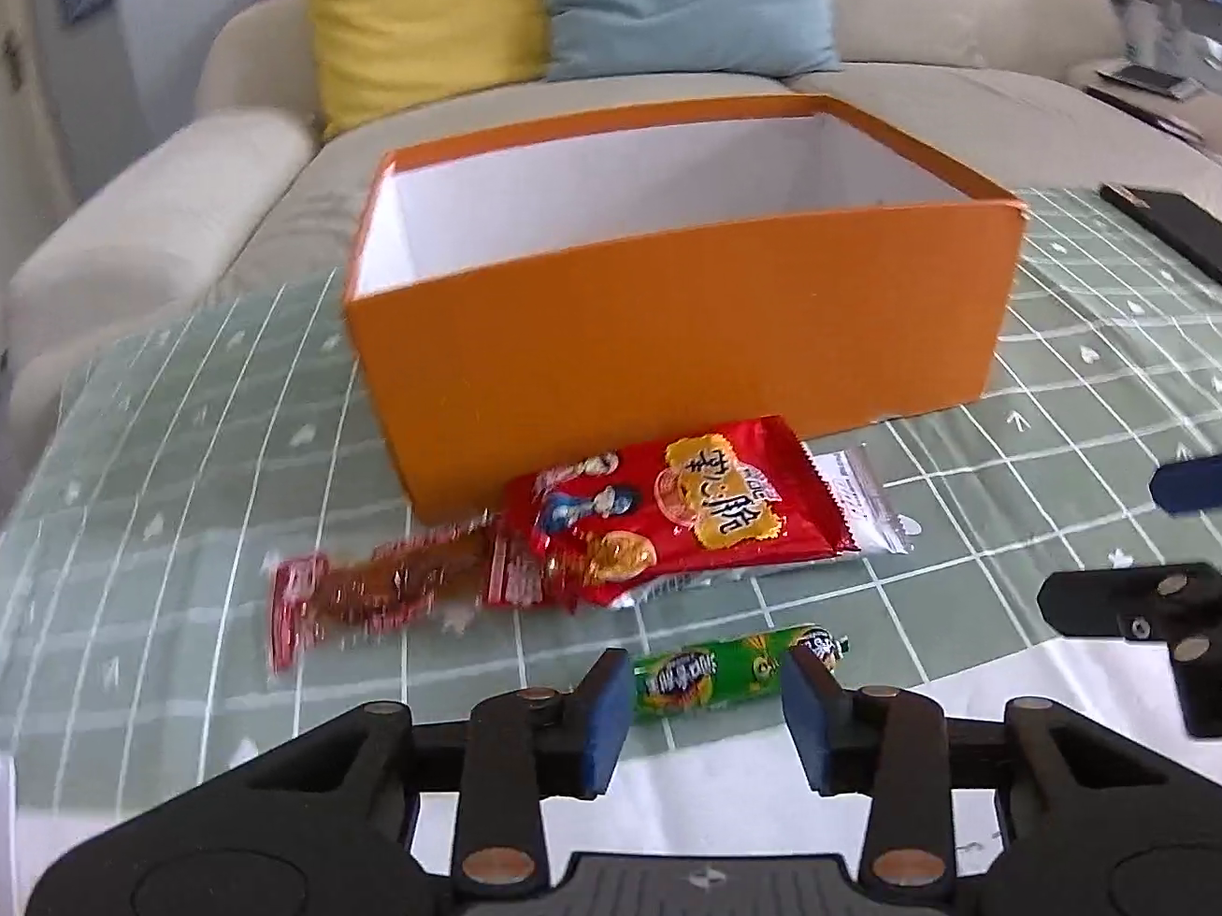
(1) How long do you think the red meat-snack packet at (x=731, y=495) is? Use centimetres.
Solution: around 13.1 cm
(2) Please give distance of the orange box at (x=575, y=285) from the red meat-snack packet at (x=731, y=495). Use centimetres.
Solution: around 9.6 cm
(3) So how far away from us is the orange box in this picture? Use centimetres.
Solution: around 24.0 cm
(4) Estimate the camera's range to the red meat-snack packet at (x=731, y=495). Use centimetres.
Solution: around 26.0 cm
